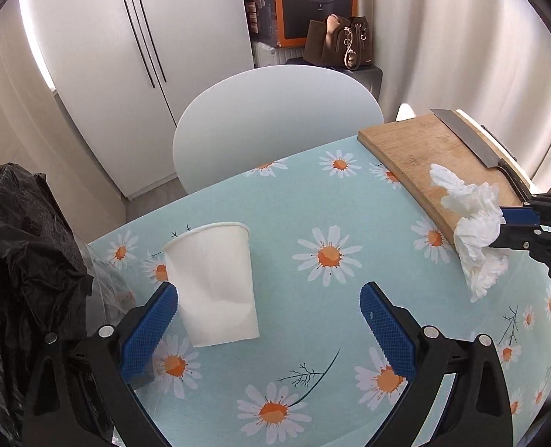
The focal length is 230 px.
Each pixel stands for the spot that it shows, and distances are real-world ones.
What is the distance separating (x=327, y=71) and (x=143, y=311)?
0.440 metres

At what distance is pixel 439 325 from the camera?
0.540ft

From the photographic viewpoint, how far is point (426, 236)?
8.64 inches

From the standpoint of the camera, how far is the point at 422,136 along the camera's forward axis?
0.291 meters

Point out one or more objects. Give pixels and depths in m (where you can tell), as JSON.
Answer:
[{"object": "black trash bag", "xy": [21, 275]}, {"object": "white paper cup", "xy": [213, 279], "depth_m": 0.161}, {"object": "white chair", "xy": [276, 128], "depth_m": 0.370}, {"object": "tablecloth", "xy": [324, 349], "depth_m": 0.171}]

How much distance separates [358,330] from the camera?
0.579 ft

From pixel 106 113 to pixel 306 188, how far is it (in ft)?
3.736

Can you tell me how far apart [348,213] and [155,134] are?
1176 millimetres

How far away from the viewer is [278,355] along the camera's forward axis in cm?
17.1

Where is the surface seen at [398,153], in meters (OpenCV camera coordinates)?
(0.168, -0.094, 0.269)

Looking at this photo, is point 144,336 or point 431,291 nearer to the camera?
point 144,336

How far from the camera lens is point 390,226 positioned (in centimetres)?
23.1

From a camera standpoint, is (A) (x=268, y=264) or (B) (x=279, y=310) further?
(A) (x=268, y=264)

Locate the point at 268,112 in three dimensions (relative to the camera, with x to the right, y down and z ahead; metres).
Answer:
(-0.010, -0.189, 0.357)

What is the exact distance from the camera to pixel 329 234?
231 millimetres

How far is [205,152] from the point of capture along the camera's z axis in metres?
0.352

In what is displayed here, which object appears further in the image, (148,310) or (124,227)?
(124,227)

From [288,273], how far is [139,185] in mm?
1358
